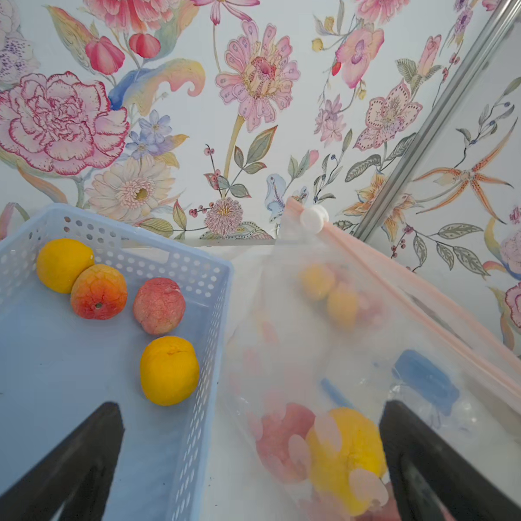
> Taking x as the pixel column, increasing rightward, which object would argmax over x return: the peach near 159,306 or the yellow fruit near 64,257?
The peach.
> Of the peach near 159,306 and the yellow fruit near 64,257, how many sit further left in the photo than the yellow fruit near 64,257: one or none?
None.
